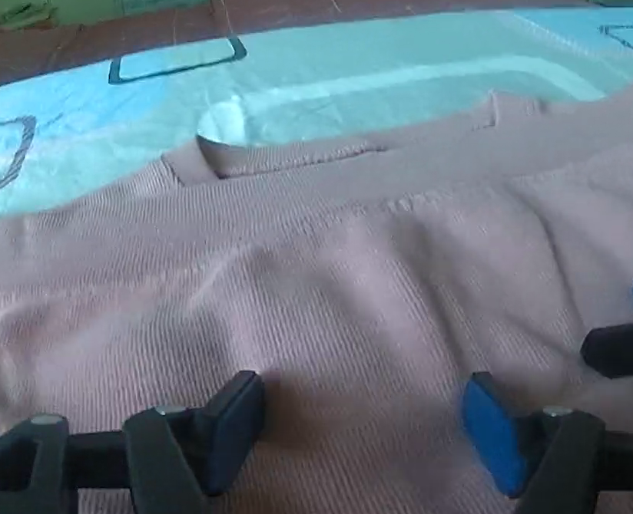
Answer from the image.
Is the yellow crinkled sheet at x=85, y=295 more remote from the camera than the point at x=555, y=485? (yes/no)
No yellow crinkled sheet in this image
